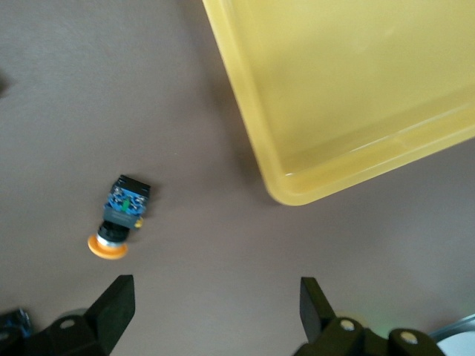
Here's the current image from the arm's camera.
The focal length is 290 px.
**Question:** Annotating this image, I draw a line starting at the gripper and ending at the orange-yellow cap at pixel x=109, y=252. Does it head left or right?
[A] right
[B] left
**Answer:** B

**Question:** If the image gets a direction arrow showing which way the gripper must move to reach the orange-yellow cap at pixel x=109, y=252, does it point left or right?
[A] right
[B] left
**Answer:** B

